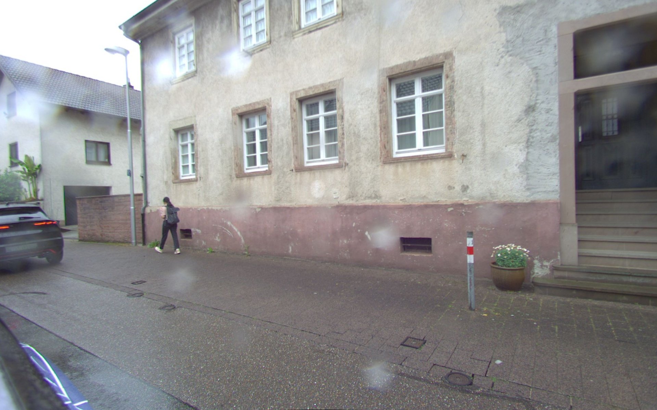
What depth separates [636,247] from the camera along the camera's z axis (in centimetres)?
476

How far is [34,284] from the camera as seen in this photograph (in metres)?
6.59

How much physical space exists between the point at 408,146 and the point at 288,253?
3.46 metres

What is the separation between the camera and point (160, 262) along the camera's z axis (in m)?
8.26

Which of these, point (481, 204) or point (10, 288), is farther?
point (10, 288)

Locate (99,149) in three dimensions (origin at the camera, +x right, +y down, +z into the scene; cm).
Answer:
(-1331, -315, 2028)

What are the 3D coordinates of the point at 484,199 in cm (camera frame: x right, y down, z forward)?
(251, -6, 532)

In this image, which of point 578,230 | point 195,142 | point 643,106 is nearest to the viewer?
point 578,230

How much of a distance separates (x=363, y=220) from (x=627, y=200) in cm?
424

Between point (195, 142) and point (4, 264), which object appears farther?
point (195, 142)

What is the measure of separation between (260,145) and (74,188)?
1611 cm

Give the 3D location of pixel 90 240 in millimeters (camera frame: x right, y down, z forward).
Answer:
(-8904, 1377, 13050)

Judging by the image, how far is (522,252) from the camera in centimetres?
482

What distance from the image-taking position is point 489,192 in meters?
5.38

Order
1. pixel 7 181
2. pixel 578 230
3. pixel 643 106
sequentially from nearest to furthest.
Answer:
pixel 578 230 < pixel 643 106 < pixel 7 181

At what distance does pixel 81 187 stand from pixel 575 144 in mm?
22144

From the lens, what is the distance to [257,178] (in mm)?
8257

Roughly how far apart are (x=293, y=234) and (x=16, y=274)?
615cm

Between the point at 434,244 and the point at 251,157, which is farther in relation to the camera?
the point at 251,157

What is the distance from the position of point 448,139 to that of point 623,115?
122 inches

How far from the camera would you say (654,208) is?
5.05 m

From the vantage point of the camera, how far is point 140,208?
11533 millimetres

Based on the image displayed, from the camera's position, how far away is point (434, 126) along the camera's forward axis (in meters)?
6.43
